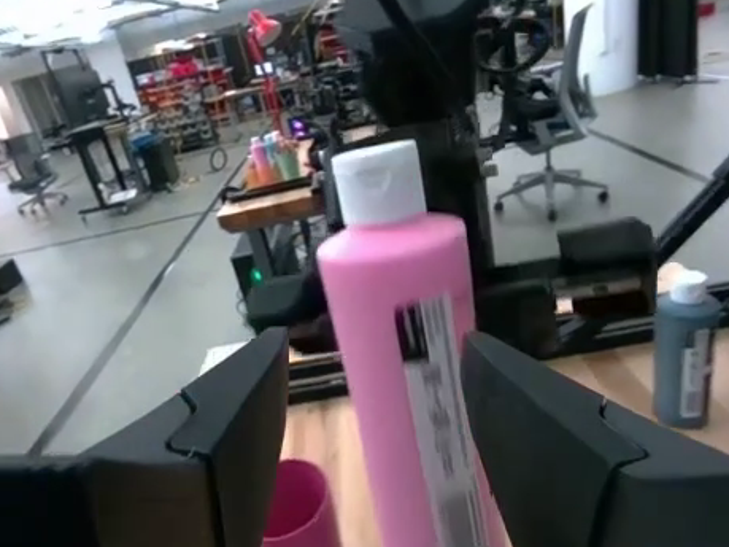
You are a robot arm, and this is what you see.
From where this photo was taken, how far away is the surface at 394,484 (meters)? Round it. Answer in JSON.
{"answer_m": 0.18}
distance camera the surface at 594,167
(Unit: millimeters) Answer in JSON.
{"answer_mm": 3687}
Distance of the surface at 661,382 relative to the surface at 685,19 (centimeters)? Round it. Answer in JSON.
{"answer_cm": 556}
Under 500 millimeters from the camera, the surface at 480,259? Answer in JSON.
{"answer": true}
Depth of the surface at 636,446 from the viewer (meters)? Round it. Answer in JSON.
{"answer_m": 0.06}
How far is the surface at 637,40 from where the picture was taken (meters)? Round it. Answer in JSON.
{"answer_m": 5.12}
